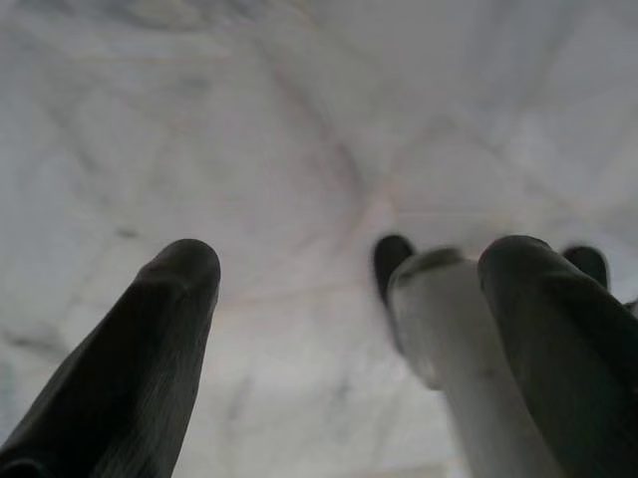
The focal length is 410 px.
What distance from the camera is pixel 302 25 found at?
57.1 centimetres

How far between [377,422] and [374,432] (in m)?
0.016

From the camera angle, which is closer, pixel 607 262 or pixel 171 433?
pixel 171 433

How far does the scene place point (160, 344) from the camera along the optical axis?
0.065 metres

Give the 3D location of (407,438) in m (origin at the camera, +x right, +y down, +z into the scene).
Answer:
(0.128, 0.302, 0.615)

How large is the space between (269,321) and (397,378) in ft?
0.689

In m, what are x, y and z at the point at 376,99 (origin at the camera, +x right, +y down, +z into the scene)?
(0.077, -0.202, 0.579)

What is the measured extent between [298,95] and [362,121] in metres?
0.099

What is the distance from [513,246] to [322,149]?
1.678 ft

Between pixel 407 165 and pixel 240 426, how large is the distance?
1.534ft

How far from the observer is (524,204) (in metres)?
0.586

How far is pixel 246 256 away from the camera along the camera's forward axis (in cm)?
59.9

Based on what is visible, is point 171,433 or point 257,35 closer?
point 171,433

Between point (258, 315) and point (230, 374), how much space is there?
10.3 centimetres

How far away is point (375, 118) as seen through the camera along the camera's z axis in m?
0.581

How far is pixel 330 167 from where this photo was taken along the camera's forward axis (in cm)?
58.7

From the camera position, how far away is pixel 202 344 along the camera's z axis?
0.287ft

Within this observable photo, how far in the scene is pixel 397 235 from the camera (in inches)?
23.30

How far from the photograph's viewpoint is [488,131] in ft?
1.904

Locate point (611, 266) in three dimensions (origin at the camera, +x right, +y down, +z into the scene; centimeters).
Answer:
(42.3, 3.8, 59.0)

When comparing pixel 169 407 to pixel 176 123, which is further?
pixel 176 123
